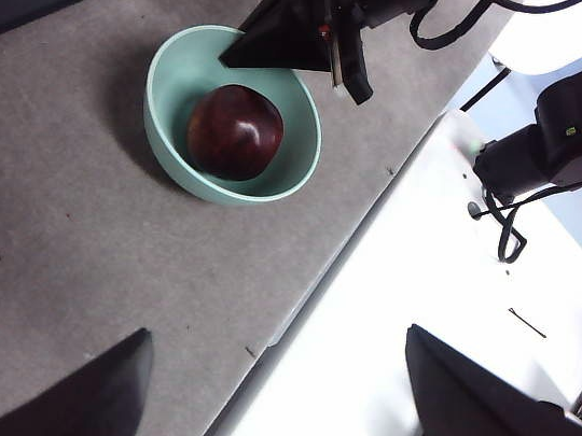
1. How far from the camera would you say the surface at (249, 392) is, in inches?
12.3 inches
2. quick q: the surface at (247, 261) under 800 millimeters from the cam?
yes
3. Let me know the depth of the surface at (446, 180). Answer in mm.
493 millimeters
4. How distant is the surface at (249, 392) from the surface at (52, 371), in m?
0.119 meters
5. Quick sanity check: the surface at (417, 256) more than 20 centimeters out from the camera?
yes
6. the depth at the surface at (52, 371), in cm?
25.5 centimeters
